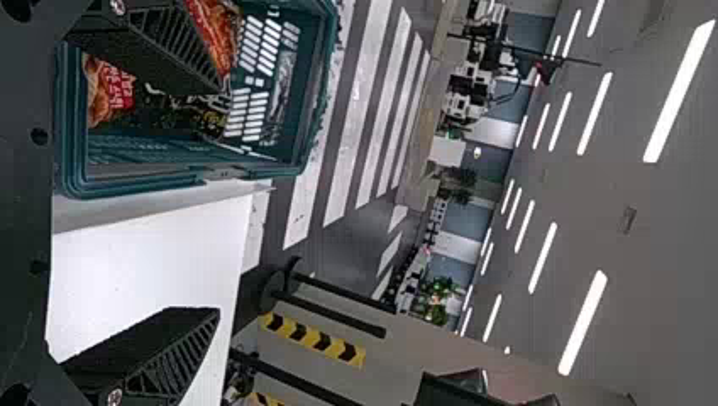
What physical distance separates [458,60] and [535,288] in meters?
4.037

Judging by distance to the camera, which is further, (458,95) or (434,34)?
(458,95)

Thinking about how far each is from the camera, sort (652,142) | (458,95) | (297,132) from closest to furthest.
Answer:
(297,132) < (652,142) < (458,95)

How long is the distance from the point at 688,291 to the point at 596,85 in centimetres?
474.7

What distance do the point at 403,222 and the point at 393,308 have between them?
5.982 meters

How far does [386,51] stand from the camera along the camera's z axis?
146.32 inches

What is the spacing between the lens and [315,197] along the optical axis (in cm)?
302.5

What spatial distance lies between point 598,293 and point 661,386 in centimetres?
135.7

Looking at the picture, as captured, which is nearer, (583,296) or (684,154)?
(684,154)

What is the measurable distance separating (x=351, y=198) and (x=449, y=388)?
2548mm

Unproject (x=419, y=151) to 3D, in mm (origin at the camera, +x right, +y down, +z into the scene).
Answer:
(1139, -952, 6999)

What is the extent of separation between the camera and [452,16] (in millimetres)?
6157

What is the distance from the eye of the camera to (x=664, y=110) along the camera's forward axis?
3421 millimetres

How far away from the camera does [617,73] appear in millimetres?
5190

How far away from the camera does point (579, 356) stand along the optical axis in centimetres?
367.5

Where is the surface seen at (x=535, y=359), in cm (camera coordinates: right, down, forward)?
(238.8, 214.4, 492.6)

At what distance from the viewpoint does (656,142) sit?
3437 millimetres

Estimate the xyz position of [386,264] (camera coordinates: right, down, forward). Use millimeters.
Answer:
(602, 1380, 7985)

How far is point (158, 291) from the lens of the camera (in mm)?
508

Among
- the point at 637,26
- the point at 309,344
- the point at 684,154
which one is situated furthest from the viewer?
the point at 637,26

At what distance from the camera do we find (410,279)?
32.786 ft

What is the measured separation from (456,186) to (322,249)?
1156.9 cm

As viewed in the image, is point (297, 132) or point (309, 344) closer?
point (297, 132)
